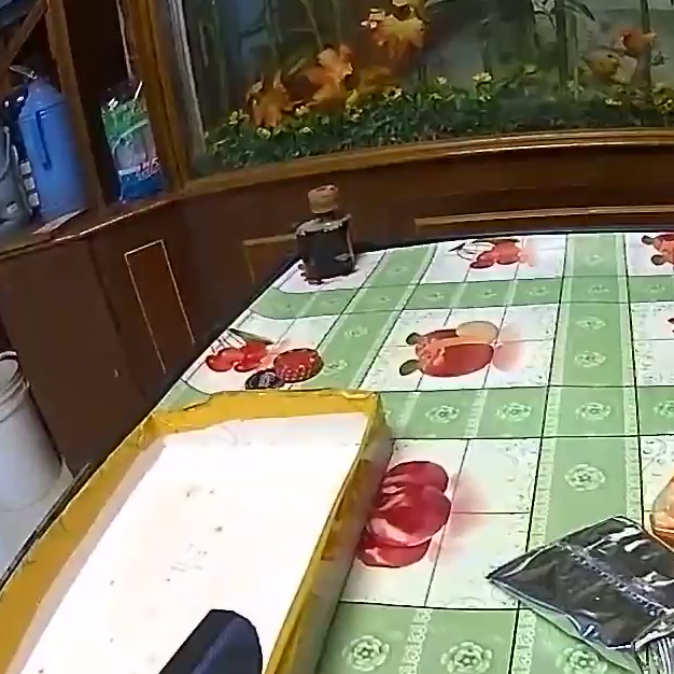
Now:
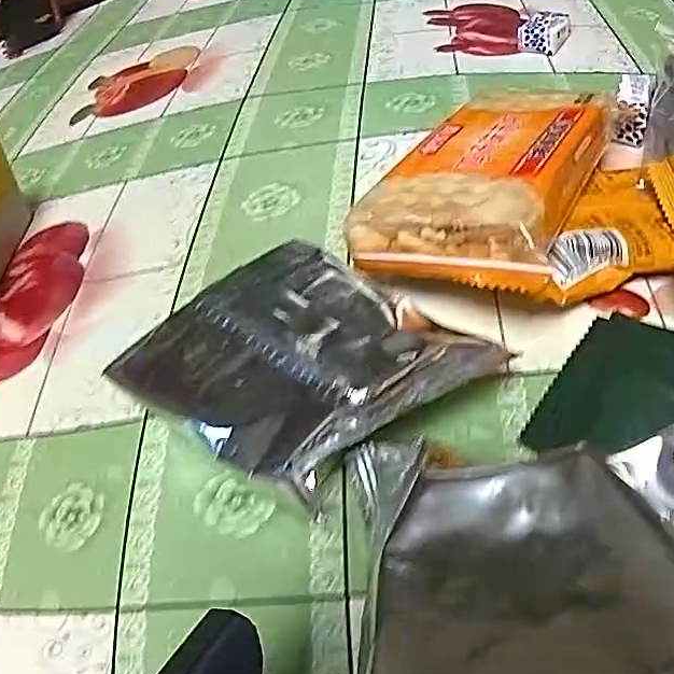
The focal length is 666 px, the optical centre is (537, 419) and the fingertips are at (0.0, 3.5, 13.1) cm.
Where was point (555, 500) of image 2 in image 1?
out of view
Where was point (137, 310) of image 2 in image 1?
[500, 540]
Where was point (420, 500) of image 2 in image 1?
out of view
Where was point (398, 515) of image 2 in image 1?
out of view
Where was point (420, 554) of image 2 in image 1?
out of view
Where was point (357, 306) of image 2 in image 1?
[664, 561]
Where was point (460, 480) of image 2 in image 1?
out of view
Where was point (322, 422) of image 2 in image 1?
[649, 624]
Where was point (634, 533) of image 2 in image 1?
out of view
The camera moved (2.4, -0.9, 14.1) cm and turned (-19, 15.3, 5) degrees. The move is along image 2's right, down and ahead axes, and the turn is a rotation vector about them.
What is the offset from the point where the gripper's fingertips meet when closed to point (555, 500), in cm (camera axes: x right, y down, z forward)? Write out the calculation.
Same point in image 1: out of view, so can't triangulate
Estimated depth ≈ 13.5 cm
Right of the camera = (x - centre x) * depth / focal length = (555 - 537) * 13.5 / 666 = 0.4 cm
Down from the camera = (y - centre y) * depth / focal length = (500 - 419) * 13.5 / 666 = 1.6 cm
Offset = (right, down, depth) - fingertips = (0.4, 1.6, 13.5) - (0.0, 3.5, 13.1) = (0.4, -1.9, 0.4) cm
Between the fingers? maybe
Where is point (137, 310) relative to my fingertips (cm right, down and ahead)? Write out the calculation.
Same point in image 1: (500, 540)
Lens distortion: too large to triangulate
Estimated depth ≈ 19.3 cm
Right of the camera ≈ -13.5 cm
Down from the camera ≈ -3.7 cm
Offset = (right, down, depth) - fingertips = (-13.5, -3.7, 19.3) - (0.0, 3.5, 13.1) = (-13.5, -7.2, 6.2) cm
Between the fingers? no
